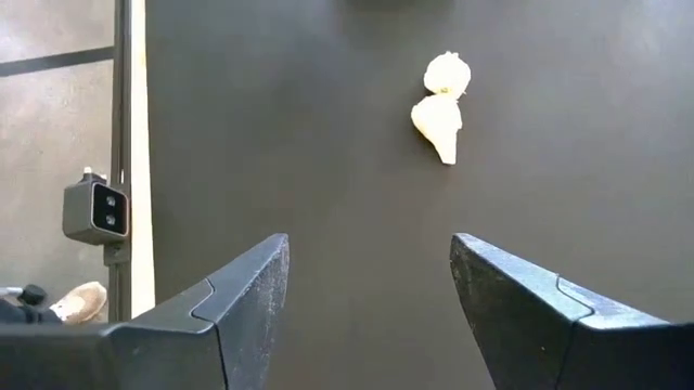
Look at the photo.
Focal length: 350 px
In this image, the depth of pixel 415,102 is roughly 0.38 meters.
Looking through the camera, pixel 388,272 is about 0.32 meters away.
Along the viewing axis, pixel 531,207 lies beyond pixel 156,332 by 0.29 meters.
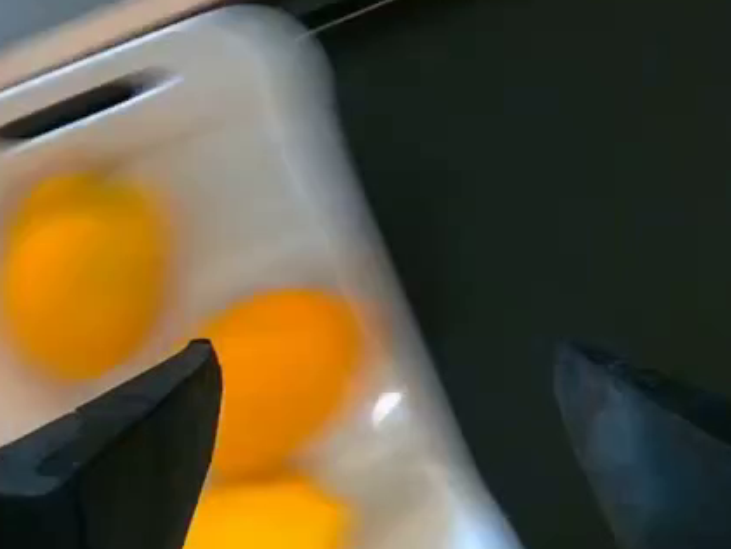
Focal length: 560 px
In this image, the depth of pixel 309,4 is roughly 0.23 meters.
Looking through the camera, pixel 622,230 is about 0.26 meters away.
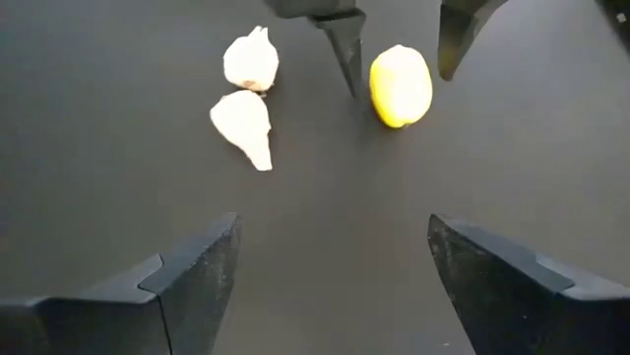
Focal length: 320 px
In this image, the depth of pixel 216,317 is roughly 0.09 meters.
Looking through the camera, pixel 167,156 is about 0.27 meters away.
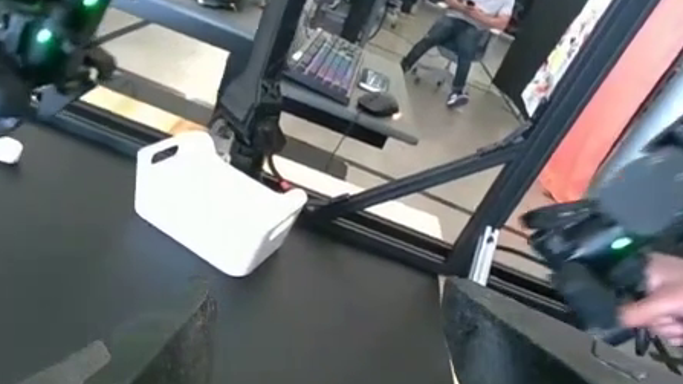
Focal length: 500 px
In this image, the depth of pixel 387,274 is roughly 0.74 meters.
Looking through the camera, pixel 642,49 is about 3.91 meters away.
